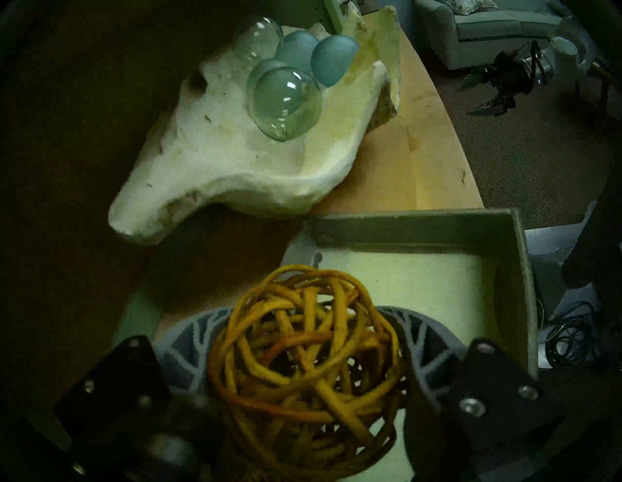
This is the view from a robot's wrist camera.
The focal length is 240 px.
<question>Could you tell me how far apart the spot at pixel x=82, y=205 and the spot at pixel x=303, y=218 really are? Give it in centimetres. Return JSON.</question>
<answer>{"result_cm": 29.8}</answer>
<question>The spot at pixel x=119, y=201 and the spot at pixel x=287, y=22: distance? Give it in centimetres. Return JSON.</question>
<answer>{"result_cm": 61.1}</answer>
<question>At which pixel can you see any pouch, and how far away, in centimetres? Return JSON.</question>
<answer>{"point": null, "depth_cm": null}</answer>
